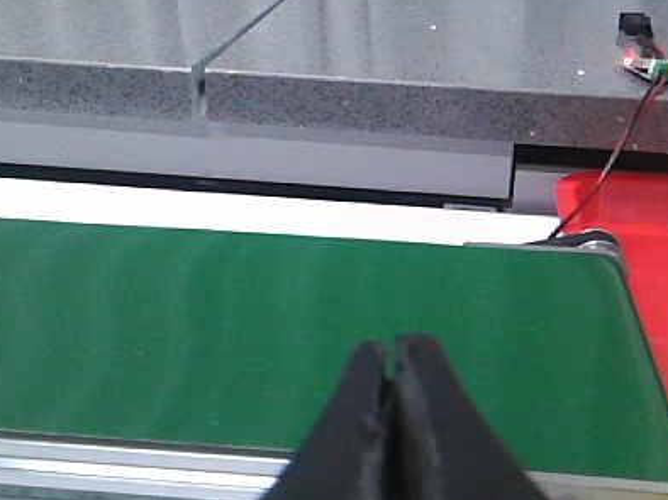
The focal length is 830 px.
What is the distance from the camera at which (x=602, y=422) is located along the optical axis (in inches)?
11.65

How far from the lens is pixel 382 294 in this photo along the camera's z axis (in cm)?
37.0

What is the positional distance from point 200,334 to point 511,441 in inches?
5.15

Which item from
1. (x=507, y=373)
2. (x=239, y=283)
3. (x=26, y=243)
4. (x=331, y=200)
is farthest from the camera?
(x=331, y=200)

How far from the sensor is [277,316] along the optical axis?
1.170ft

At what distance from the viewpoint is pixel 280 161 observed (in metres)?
0.62

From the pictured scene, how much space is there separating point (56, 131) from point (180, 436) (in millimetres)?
406

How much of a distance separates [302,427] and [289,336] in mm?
54

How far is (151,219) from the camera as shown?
1.962ft

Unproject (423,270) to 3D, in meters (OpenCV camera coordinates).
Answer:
(0.041, 0.009, 0.387)

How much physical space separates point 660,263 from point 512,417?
28.1 cm

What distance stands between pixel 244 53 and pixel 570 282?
1.108ft

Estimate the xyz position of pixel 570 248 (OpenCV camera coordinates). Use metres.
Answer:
(0.117, -0.001, 0.408)

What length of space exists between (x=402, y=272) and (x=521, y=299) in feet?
0.18

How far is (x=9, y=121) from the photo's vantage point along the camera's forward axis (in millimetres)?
640

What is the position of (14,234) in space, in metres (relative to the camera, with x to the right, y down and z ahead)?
(-0.155, -0.008, 0.421)

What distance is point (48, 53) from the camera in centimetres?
61.4

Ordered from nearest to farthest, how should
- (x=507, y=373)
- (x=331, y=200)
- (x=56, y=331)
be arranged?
(x=507, y=373)
(x=56, y=331)
(x=331, y=200)

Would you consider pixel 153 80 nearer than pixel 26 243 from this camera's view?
No

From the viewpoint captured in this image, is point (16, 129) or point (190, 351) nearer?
point (190, 351)

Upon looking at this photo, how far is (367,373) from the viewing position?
10.2 centimetres

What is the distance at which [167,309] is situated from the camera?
361 millimetres
